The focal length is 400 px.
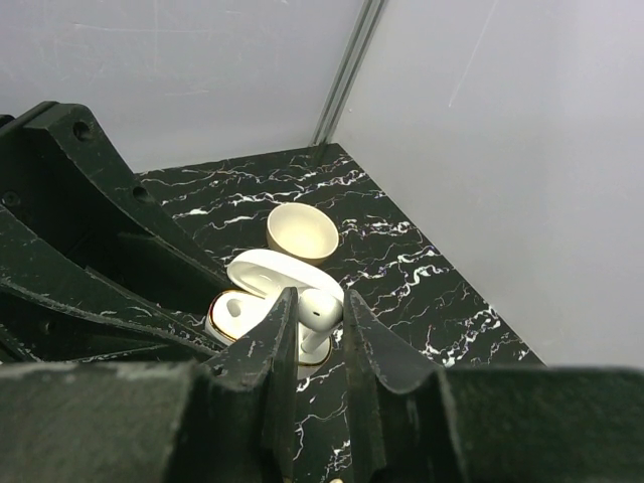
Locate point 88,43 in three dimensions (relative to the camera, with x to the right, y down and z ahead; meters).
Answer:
(-0.313, -0.266, 0.512)

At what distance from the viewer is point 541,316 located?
0.674m

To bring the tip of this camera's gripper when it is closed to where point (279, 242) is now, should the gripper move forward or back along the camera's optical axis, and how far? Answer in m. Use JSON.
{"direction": "forward", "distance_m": 0.461}

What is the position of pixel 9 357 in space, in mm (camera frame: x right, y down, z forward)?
(-116, 41, 142)

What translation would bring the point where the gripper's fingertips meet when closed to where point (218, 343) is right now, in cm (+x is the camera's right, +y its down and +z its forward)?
(-4.1, 2.0, 0.9)

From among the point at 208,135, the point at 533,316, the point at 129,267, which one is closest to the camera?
the point at 129,267

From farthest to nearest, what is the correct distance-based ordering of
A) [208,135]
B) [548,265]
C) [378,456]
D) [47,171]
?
[208,135], [548,265], [47,171], [378,456]

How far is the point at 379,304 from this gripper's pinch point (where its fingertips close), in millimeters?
513

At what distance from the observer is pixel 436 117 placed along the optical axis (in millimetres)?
718

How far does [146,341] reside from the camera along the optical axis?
0.501 feet

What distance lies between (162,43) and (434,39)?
0.443 metres

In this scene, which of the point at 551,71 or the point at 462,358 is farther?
the point at 462,358

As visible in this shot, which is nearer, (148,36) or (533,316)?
(148,36)

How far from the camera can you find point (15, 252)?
0.406ft

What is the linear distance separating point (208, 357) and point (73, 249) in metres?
0.075

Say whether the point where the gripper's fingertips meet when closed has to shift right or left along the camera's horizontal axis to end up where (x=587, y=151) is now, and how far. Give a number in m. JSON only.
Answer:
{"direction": "right", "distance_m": 0.373}

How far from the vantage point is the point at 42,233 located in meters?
0.151

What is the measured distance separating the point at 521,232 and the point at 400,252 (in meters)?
0.211

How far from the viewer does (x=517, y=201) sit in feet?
2.131

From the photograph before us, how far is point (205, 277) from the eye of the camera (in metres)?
0.172

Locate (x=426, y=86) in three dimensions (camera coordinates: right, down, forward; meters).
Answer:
(0.182, -0.291, 0.714)

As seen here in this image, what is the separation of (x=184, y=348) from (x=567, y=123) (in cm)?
61.5

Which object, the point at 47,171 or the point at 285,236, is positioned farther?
the point at 285,236

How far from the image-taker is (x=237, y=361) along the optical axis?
0.267 feet

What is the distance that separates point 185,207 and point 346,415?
1.323 feet

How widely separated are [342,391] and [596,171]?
47.0cm

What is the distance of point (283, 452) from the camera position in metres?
0.087
